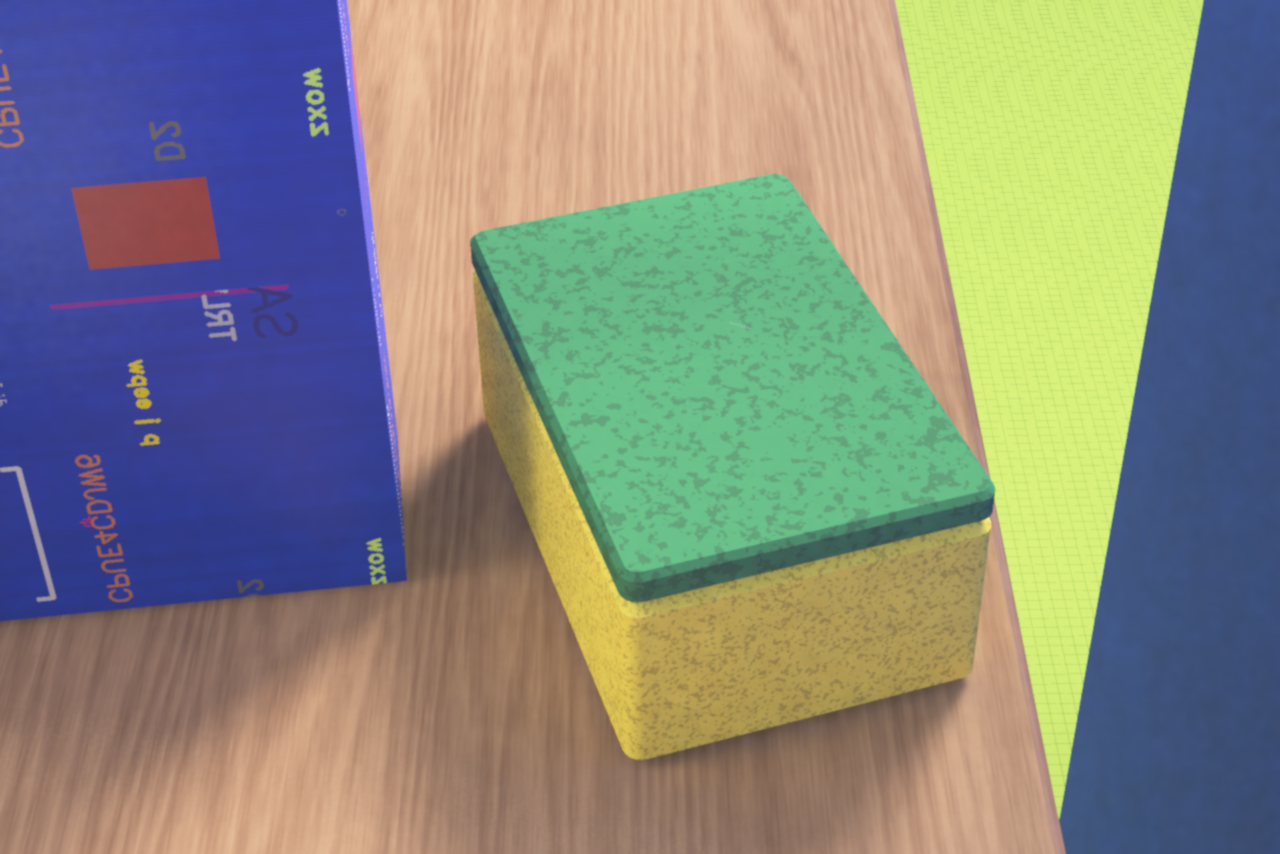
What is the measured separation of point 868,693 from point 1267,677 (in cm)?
57.4

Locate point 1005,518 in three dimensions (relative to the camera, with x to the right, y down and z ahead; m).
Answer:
(0.295, 0.074, 1.730)

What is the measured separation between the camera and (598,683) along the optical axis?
33.1 centimetres

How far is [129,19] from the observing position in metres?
0.28

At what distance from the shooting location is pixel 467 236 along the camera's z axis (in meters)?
0.43

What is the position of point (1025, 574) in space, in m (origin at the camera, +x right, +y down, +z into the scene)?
(0.302, 0.116, 1.681)

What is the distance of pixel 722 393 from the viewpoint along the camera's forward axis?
327mm

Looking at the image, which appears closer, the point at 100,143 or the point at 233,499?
the point at 100,143

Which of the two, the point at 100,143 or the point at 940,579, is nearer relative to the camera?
the point at 100,143

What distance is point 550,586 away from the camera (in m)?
0.35

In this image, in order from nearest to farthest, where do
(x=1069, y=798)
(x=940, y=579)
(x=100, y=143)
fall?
(x=100, y=143) → (x=940, y=579) → (x=1069, y=798)

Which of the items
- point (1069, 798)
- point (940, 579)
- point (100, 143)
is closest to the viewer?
point (100, 143)

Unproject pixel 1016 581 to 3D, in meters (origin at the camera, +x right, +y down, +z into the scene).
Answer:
(0.294, 0.121, 1.675)

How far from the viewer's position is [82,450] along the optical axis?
0.33m

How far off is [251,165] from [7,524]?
7.7 cm

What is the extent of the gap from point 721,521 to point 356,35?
224mm

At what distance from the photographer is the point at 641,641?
305 millimetres

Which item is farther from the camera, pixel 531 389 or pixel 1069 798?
pixel 1069 798

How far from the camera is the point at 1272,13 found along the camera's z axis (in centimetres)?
83.4

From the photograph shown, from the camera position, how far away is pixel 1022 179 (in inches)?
82.54

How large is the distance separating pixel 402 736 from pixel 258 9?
11.3cm

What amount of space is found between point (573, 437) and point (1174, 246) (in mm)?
728
